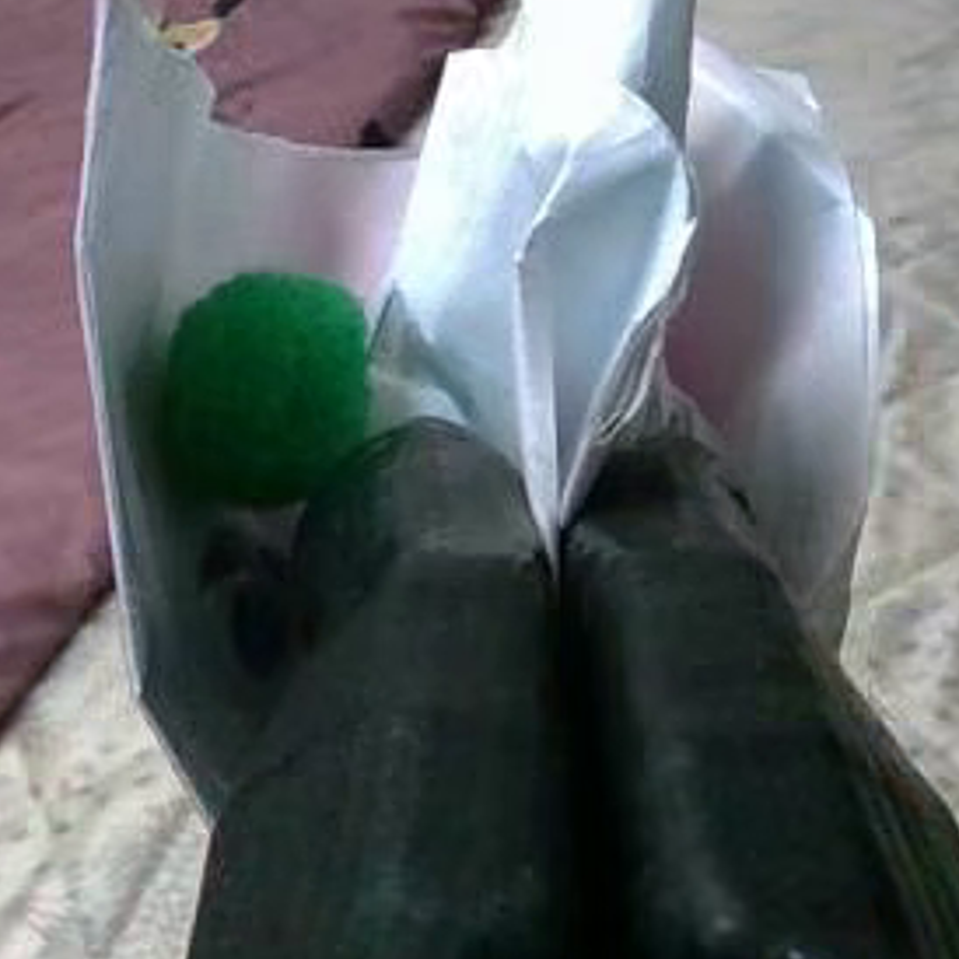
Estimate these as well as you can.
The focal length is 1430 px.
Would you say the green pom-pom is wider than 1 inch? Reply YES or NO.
NO

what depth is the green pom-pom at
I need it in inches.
approximately 3.9 inches

